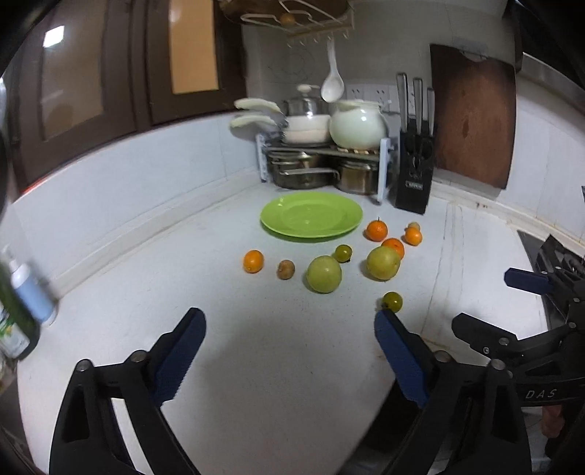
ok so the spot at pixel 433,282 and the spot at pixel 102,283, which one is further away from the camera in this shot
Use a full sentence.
Of the two, the spot at pixel 433,282 and the spot at pixel 102,283, the farther is the spot at pixel 102,283.
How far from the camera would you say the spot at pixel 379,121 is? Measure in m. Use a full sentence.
The z-distance from the camera to the spot at pixel 379,121 is 0.451 metres.
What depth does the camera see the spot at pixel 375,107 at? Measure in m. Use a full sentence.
The estimated depth of the spot at pixel 375,107 from the camera is 0.441 metres.
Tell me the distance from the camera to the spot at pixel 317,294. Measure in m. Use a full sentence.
The range from the camera to the spot at pixel 317,294 is 0.308 metres.
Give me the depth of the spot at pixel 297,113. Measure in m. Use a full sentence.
The distance between the lens and the spot at pixel 297,113 is 0.571 metres.
